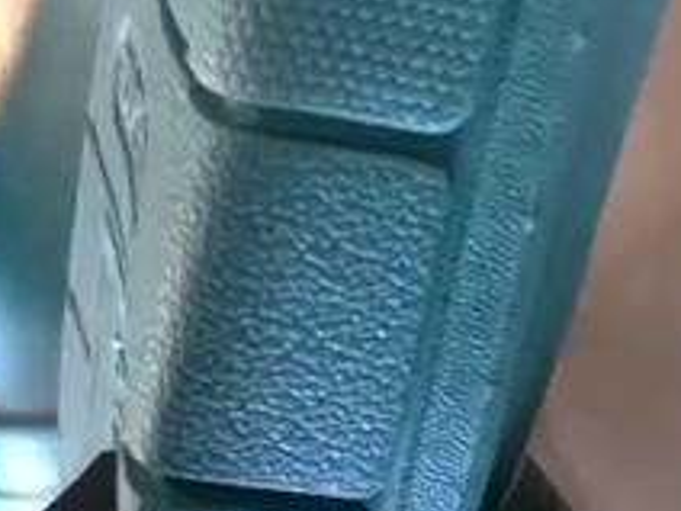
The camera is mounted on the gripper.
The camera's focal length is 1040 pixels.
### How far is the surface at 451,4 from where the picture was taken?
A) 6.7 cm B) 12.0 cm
A

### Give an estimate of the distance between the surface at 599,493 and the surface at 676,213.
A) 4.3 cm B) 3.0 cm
A

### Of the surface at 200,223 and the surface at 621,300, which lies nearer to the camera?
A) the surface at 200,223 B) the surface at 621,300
A

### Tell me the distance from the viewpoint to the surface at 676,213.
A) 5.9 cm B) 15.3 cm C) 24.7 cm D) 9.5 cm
B

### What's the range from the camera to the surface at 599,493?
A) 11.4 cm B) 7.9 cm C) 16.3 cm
C

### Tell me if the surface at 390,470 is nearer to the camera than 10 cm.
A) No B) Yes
B

